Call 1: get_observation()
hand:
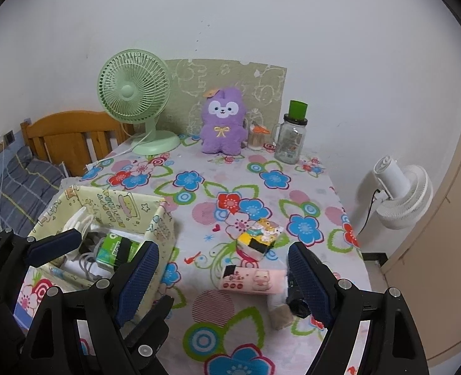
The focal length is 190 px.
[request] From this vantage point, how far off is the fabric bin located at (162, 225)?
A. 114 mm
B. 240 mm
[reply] B.
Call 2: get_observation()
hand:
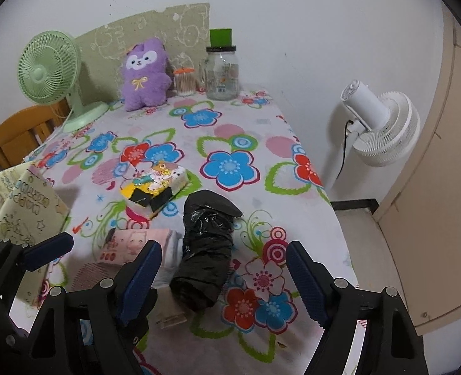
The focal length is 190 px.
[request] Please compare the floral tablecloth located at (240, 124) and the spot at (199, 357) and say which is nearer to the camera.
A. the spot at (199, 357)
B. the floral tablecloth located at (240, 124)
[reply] A.
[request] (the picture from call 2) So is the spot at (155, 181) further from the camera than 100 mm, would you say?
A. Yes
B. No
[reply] A.
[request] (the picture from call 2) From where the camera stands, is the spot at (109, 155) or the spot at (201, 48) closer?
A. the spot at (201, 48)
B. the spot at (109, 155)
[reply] B.
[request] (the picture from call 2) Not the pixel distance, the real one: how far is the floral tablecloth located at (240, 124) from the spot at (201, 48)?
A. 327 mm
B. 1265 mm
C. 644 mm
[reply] A.
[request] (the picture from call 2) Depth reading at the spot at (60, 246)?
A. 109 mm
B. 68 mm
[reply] A.
